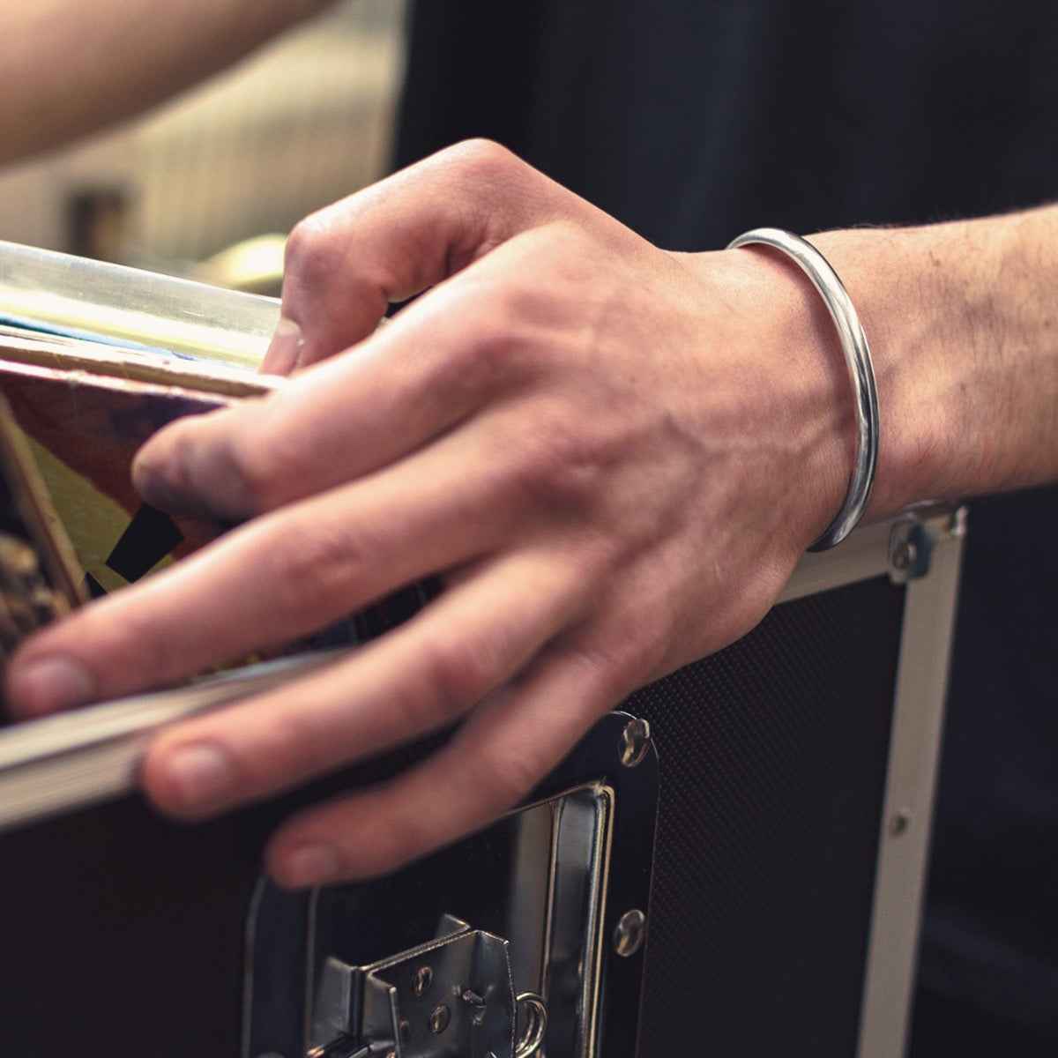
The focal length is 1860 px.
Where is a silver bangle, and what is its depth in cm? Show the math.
Location: (855, 370)
Opposite edges: (808, 240), (861, 517)
Span in the image = sqrt((861 - 808)**2 + (517 - 240)**2) = 282 px
Actual span ~ 5.6 cm
Depth = focal length * actual span / span in the image = 1860 * 5.6 / 282 = 36.9 cm
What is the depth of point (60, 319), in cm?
38.3
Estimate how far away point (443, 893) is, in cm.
35.0
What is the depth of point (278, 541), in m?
0.29
